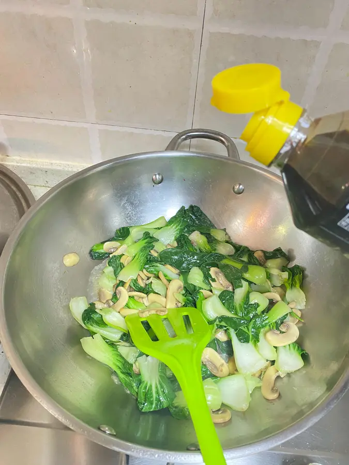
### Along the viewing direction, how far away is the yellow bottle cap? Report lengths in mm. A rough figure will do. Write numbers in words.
two hundred ninety-six millimetres

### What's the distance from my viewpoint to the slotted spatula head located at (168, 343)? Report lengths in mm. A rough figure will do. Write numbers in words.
four hundred twelve millimetres

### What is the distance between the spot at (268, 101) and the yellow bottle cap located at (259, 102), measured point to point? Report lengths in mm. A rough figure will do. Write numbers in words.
six millimetres

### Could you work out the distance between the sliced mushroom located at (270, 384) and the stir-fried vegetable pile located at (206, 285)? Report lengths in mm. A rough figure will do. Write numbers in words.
one hundred seven millimetres

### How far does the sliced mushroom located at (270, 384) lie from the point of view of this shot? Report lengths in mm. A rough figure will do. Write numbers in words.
four hundred twenty-two millimetres

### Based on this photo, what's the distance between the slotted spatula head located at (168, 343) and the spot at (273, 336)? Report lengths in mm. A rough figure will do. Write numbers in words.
ninety-seven millimetres

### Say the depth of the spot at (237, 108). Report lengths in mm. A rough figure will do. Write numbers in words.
two hundred ninety-eight millimetres

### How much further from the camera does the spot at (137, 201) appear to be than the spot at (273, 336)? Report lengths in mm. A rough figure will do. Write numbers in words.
eighty-three millimetres

